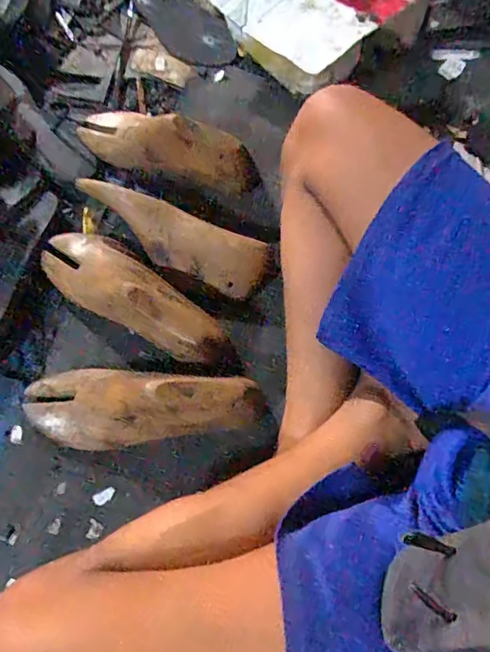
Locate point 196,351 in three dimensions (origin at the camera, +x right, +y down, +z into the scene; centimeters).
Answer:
(-4.9, 2.5, 49.7)

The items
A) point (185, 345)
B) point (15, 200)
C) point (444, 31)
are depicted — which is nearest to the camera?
point (185, 345)

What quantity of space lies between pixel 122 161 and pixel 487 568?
565 mm

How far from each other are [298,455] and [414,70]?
543mm

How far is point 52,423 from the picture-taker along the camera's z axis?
1.674ft

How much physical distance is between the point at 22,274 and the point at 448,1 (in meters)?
0.636

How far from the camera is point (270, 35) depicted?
583mm

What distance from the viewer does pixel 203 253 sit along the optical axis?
536mm

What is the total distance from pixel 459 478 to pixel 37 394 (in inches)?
16.19

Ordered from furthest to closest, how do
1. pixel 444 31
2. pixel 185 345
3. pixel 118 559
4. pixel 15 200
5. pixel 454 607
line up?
pixel 444 31
pixel 15 200
pixel 185 345
pixel 118 559
pixel 454 607

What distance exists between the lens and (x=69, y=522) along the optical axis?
1.647 ft

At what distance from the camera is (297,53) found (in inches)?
22.43

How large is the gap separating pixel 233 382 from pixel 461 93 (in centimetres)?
50.0

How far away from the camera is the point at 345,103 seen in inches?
18.24

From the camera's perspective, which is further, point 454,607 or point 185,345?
point 185,345

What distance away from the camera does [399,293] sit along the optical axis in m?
0.441

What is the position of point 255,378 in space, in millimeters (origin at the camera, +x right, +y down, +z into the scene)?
(11, 52, 492)

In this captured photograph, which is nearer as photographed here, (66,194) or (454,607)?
(454,607)

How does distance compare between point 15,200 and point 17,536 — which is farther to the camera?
point 15,200

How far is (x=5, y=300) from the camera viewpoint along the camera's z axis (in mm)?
575

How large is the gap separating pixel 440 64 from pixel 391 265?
1.296ft

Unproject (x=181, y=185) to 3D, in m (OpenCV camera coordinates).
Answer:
(-0.077, -0.172, 0.610)

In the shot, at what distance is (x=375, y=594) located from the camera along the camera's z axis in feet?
1.068
